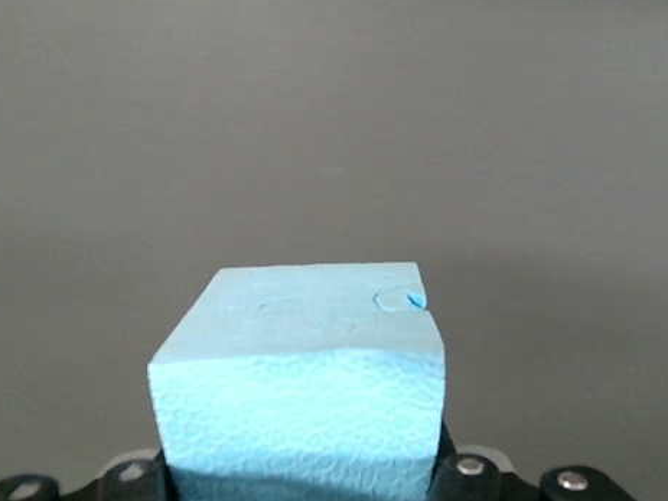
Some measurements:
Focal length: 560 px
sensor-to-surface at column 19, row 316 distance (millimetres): 602
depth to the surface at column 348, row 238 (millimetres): 551
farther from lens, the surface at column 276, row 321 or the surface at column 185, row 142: surface at column 185, row 142
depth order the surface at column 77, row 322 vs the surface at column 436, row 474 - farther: surface at column 77, row 322
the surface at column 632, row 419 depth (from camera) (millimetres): 576
